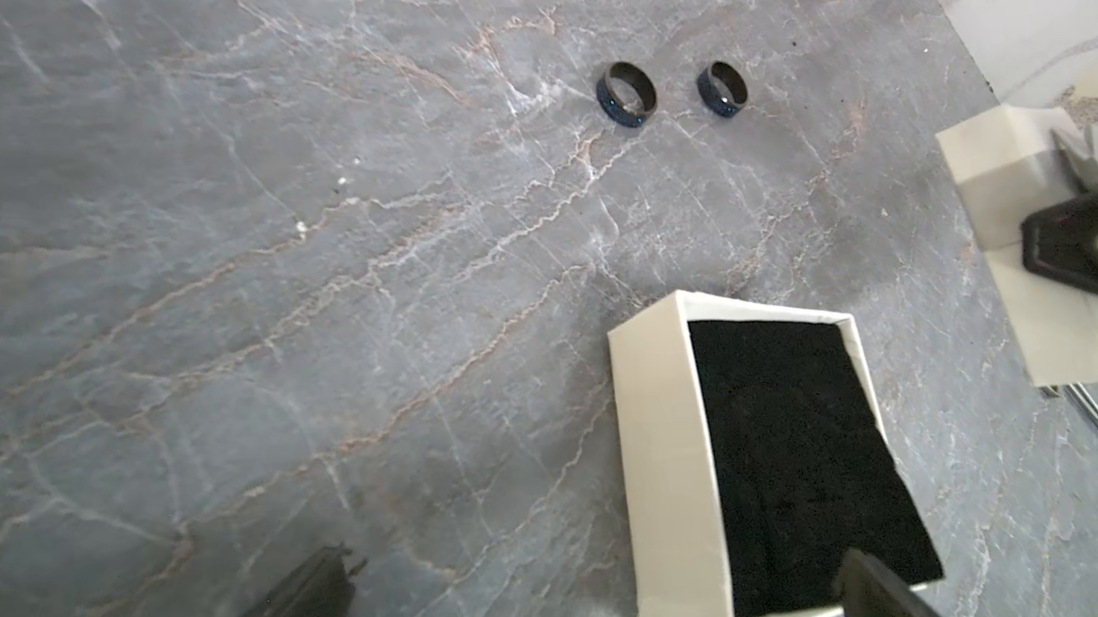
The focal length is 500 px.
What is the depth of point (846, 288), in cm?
21.6
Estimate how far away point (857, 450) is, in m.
0.13
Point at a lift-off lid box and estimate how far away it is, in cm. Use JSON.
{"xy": [666, 468], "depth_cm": 11.9}
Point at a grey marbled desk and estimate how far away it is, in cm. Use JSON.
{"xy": [249, 237], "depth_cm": 11.1}
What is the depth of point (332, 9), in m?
0.14
